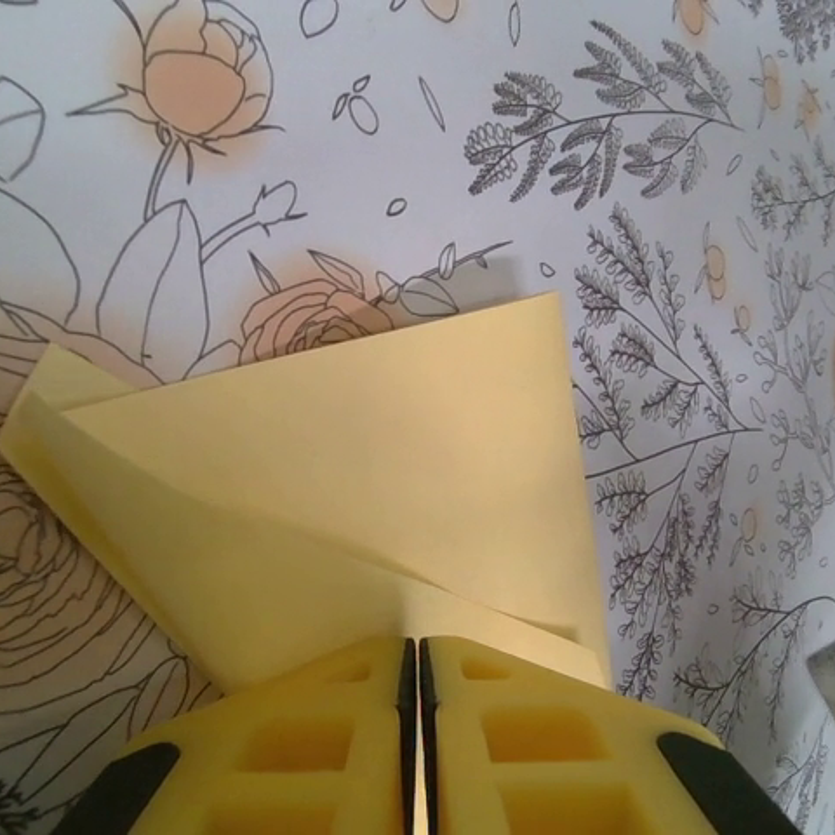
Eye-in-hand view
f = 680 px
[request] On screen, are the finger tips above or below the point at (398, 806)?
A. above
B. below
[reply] A
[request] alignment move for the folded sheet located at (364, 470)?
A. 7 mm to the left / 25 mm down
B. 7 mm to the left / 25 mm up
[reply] B
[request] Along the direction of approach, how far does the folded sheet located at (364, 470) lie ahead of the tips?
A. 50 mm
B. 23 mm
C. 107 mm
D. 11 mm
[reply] D
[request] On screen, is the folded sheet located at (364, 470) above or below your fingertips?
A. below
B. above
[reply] B
